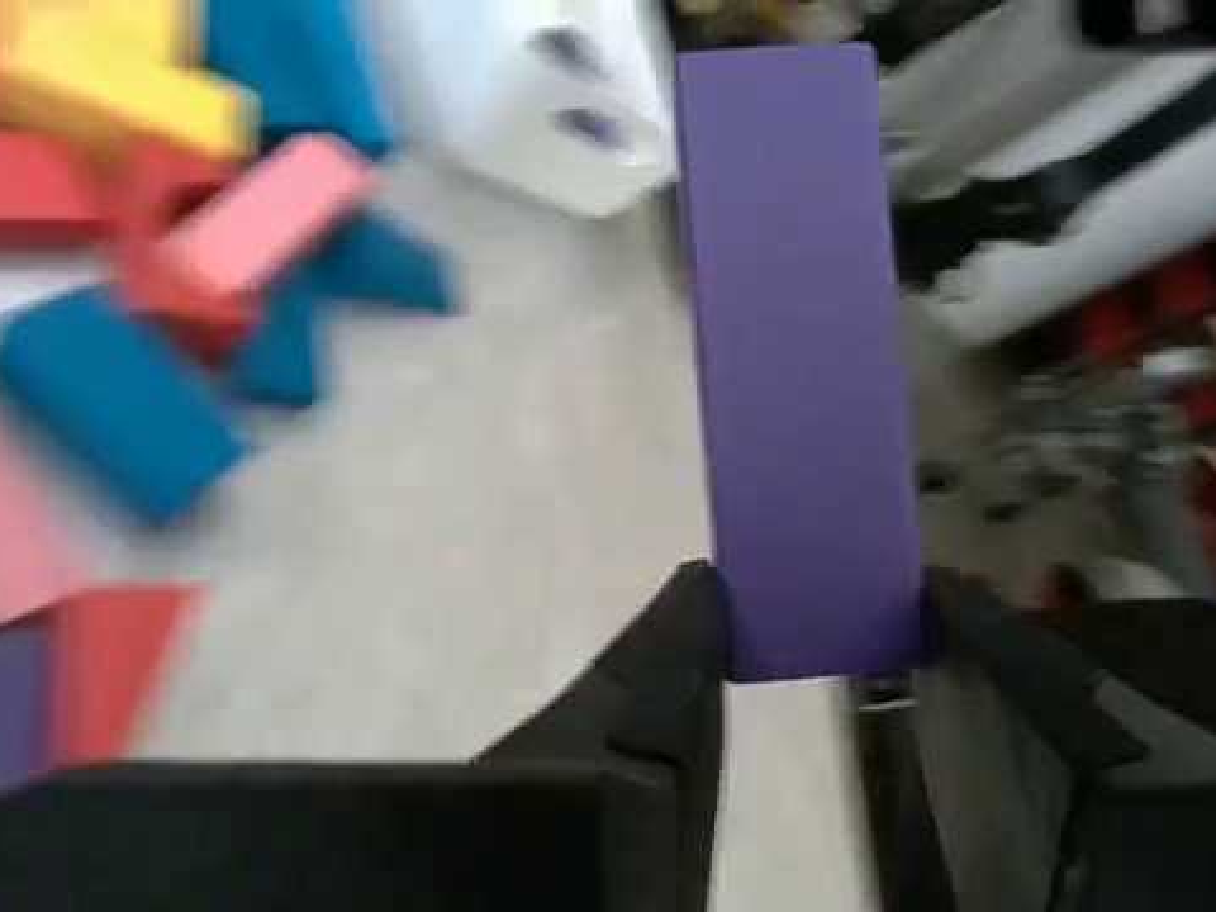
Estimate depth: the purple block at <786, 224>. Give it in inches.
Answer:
4.1 in.
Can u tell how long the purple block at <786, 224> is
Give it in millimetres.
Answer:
79 mm.
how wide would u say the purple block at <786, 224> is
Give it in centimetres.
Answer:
2.5 cm.
